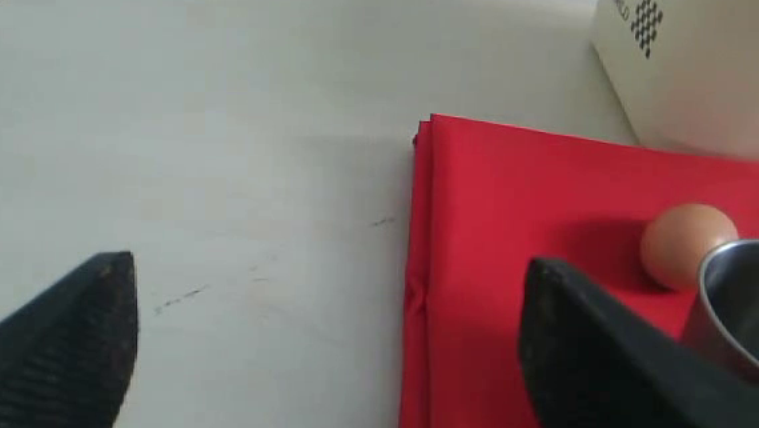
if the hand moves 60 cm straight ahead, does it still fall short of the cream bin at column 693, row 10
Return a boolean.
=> False
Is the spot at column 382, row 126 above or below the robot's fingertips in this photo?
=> Above
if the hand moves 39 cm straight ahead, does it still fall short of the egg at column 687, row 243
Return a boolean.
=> False
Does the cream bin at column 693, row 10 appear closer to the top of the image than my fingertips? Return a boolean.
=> True
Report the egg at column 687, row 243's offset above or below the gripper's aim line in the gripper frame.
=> Down by 9.1 cm
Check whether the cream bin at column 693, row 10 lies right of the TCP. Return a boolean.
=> True
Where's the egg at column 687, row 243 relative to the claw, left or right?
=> right
